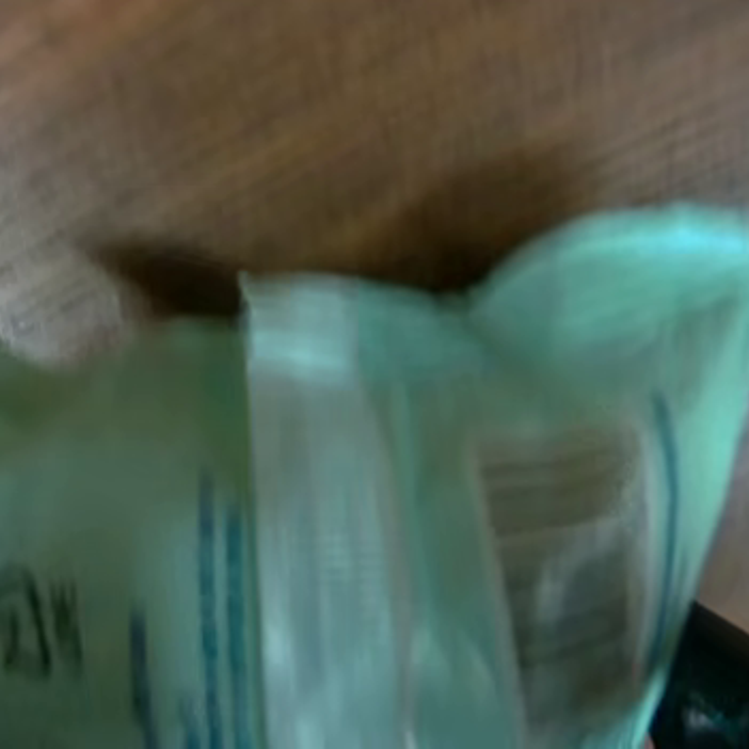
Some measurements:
- My fingers need to get to the packet at pixel (x=314, y=493). Left or right, up or down, forward or back, by how much each? No need to be exact. Answer in a sentence.
- It's 0 cm to the left, 3 cm up and 2 cm back.
